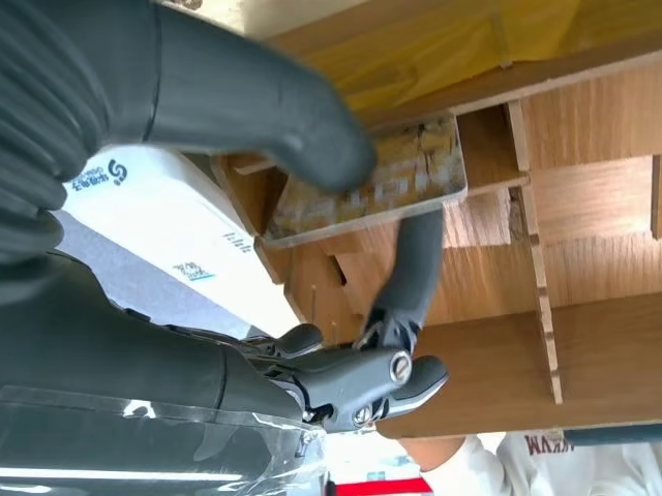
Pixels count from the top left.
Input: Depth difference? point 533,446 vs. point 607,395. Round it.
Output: 52 centimetres
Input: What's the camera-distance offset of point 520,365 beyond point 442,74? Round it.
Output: 8 centimetres
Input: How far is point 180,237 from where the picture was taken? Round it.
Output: 28 centimetres
